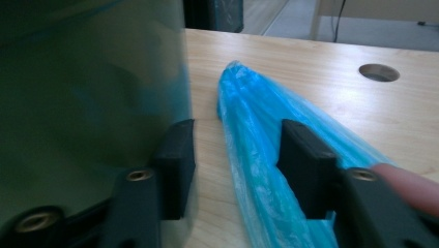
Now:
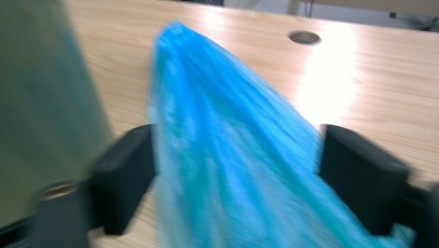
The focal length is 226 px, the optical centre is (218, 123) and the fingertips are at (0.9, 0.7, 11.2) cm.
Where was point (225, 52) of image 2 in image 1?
[300, 98]
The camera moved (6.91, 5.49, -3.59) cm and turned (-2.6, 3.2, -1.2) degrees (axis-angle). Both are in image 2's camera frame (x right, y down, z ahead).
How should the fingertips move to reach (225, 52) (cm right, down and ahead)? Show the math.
In image 1: (300, 98)
Lens distortion: small
Corrected for the turn = (300, 98) rotated by (2.6, -3.2, 1.2) degrees = (287, 90)
Disparity in x = 287 - 225 = 62 px
Pixels from centre = 287 - 218 = 69 px
Depth = (focal length × move right - pixels from centre × move ahead) / disparity = (226 × 6.91 - 69 × (-3.59)) / 62 = (1561.66 - (-247.71)) / 62 = 1809.37 / 62 = 29.2 cm
Right of the camera ≈ 0.8 cm
Down from the camera ≈ -9.3 cm
Offset = (right, down, depth) - fingertips = (0.8, -9.3, 29.2) - (0.9, 0.7, 11.2) = (-0.1, -10.0, 18.0) cm
Is that point where the fingertips would close? no
